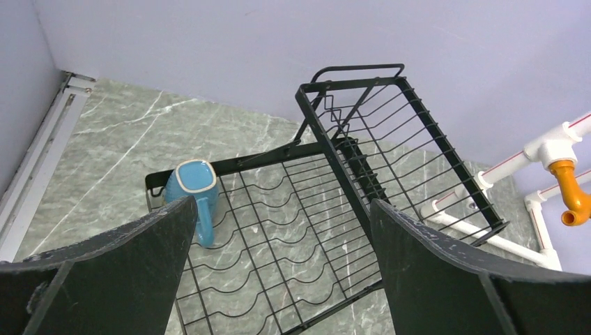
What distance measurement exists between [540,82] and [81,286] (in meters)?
0.81

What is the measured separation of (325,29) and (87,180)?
46.2 centimetres

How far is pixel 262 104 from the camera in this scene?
0.66 meters

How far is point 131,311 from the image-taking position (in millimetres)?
91

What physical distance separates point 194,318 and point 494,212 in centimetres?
43.5

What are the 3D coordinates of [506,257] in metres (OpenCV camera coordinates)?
(0.513, 0.212, 0.721)

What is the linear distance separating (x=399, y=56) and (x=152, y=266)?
0.57m

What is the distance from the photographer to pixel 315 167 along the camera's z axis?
0.65 metres

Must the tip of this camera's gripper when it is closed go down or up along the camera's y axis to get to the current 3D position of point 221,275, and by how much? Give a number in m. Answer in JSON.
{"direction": "down", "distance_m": 0.143}

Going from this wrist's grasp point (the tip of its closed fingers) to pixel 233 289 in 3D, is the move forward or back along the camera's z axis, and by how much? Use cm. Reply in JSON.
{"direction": "forward", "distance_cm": 30.3}

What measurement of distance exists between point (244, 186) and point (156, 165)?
6.24 inches

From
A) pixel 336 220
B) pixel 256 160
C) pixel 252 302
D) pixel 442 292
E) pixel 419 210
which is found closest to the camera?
pixel 442 292

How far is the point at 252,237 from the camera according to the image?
1.675 ft

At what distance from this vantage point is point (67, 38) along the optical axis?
513 millimetres

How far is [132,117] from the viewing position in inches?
21.97

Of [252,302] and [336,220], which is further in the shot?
[336,220]

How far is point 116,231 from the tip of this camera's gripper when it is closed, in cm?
7.3

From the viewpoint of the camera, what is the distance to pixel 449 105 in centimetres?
67.5

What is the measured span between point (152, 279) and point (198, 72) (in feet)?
1.78

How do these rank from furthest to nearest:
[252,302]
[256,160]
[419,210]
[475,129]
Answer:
[475,129] > [419,210] > [256,160] > [252,302]

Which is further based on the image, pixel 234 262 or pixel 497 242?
pixel 497 242

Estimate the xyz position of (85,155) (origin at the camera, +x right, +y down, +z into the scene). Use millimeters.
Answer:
(-347, -22, 494)

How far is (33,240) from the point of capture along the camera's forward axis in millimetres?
413

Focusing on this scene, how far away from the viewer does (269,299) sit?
47.0cm

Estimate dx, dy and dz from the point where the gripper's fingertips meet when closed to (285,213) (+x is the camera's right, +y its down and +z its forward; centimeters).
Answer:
(-1.2, 6.5, 42.0)

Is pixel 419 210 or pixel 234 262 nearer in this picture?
pixel 234 262

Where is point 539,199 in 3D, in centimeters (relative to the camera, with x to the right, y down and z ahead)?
(67.4, 8.4, 82.0)
